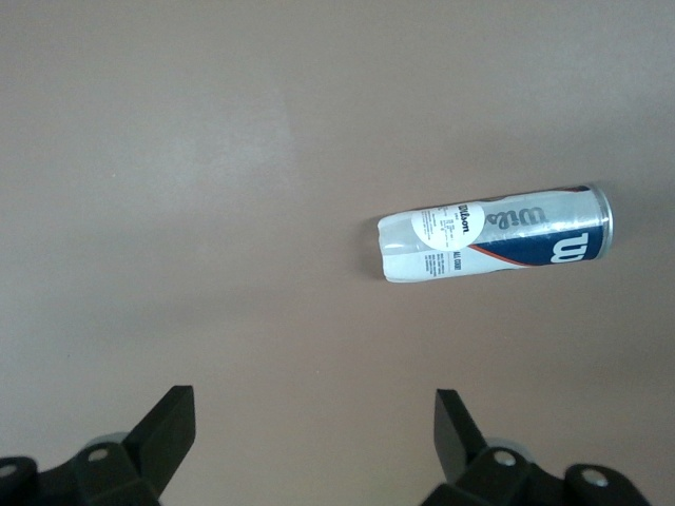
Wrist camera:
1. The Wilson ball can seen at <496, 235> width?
Around 71 millimeters.
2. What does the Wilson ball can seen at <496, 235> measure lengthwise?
Around 216 millimeters.
